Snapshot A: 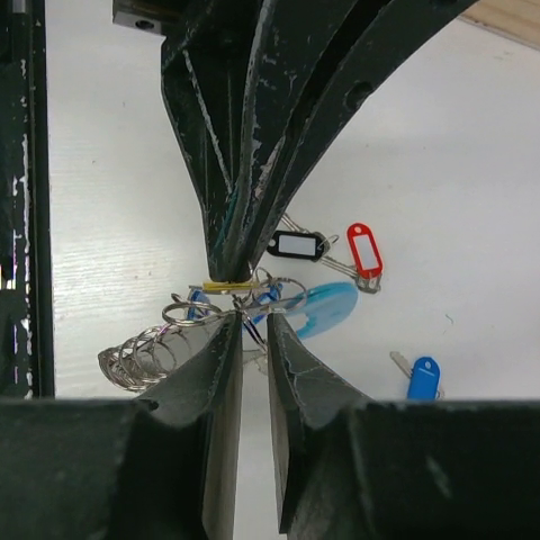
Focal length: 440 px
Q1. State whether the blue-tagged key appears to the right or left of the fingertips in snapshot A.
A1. right

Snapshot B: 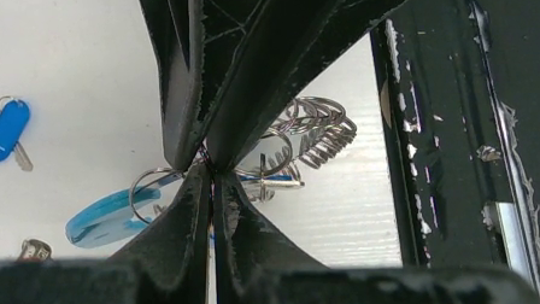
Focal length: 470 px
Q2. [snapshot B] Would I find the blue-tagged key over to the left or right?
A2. left

